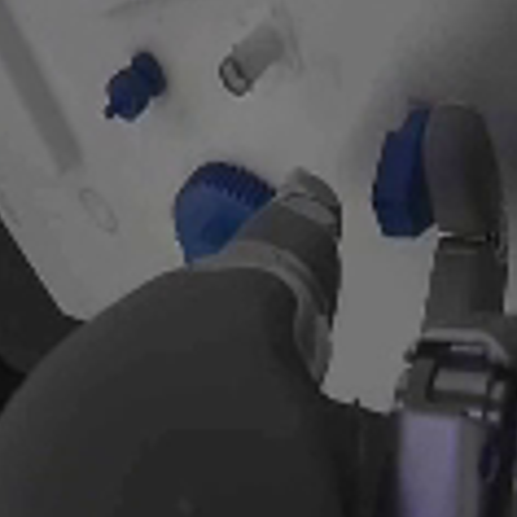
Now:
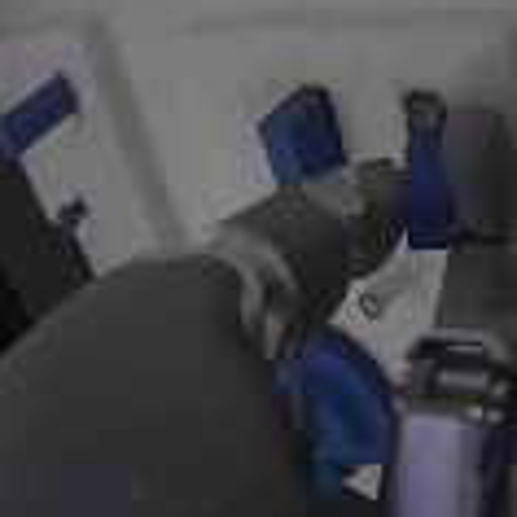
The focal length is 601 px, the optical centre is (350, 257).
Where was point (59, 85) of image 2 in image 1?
out of view
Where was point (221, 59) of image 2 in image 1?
out of view
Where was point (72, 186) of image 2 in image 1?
out of view
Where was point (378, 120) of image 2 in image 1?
out of view
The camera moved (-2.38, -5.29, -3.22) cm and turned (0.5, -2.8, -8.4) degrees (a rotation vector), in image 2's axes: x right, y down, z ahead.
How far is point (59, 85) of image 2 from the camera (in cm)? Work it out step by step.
Match in image 1: out of view, so can't triangulate
Depth by eye: about 24.5 cm
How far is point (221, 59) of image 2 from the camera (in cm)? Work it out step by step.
Match in image 1: out of view, so can't triangulate
Depth by eye: about 18.0 cm
